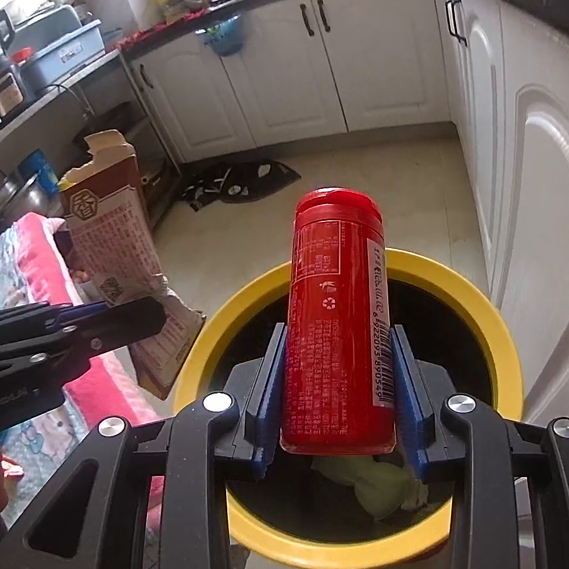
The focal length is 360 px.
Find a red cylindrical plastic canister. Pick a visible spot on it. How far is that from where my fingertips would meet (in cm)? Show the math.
Where the fingertips would meet: at (341, 345), depth ≈ 12.9 cm
Red cylindrical plastic canister: at (336, 370), depth ≈ 9.4 cm
Forward = object depth - fingertip depth = 9.4 - 12.9 = -3.5 cm
Right of the fingertips ≈ -0.2 cm
Down from the fingertips ≈ -0.3 cm
Straight-line distance = √(forward² + right² + down²) = √((-3.5)² + (-0.2)² + (-0.3)²) = 3.5 cm
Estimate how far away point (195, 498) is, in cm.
4.9
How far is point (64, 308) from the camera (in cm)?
14.4
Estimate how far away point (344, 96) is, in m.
1.284
